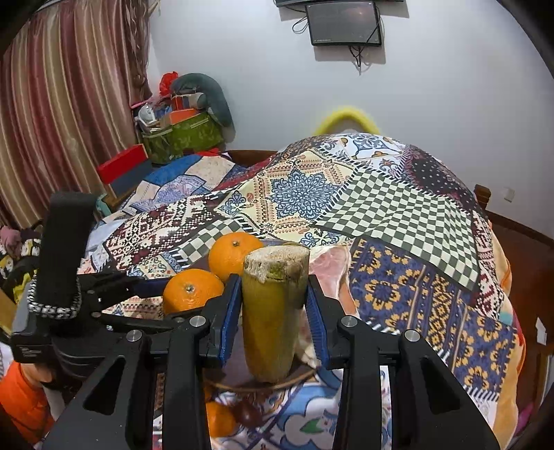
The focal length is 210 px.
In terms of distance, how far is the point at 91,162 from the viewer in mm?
1212

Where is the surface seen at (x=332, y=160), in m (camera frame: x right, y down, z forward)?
(0.131, -0.147, 0.424)

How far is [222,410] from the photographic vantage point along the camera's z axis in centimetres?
12.3

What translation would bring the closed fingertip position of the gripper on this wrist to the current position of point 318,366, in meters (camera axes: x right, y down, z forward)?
(0.036, 0.070, 0.010)

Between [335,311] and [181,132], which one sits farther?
[181,132]

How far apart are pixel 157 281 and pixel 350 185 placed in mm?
348

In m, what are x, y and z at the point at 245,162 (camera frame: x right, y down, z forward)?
(-0.111, -0.299, 0.919)

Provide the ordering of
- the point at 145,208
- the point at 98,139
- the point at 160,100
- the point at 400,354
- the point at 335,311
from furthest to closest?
1. the point at 160,100
2. the point at 98,139
3. the point at 145,208
4. the point at 335,311
5. the point at 400,354

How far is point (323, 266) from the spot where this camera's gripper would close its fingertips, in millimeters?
76

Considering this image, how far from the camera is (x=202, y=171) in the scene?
2.975 ft

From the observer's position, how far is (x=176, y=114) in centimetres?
124.3

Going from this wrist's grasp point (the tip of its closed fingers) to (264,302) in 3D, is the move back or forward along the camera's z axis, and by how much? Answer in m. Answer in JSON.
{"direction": "back", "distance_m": 0.030}

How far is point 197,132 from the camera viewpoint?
1394mm

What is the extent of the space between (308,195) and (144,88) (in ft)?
6.712

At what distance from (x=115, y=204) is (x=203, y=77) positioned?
3.582ft

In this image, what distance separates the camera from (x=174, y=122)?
124.3 centimetres

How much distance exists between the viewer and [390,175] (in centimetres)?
37.6

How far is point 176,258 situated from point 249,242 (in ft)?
0.362

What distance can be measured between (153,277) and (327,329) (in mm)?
242

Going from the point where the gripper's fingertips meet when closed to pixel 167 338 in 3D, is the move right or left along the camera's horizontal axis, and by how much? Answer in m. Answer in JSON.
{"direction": "left", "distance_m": 0.041}

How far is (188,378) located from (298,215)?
30.6cm

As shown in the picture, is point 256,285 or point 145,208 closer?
point 256,285

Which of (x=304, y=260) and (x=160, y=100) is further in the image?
(x=160, y=100)

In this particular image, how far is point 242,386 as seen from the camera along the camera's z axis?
0.443 feet

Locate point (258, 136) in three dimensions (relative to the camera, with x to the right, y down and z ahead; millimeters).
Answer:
(-92, -704, 1513)

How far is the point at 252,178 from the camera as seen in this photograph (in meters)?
0.391

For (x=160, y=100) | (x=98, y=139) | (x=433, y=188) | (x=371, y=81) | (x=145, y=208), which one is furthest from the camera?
(x=160, y=100)
